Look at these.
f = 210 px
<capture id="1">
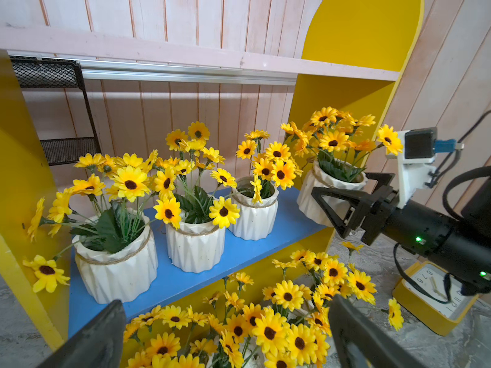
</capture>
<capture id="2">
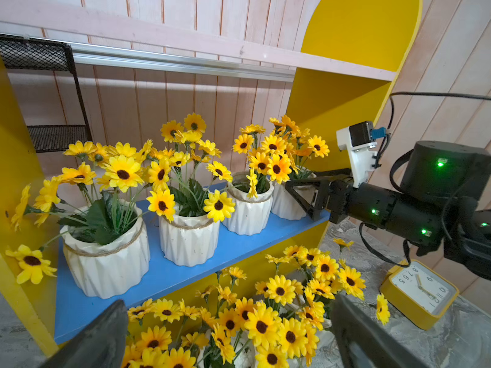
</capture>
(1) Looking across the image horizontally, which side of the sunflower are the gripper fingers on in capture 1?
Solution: Right
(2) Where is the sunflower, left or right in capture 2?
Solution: Left
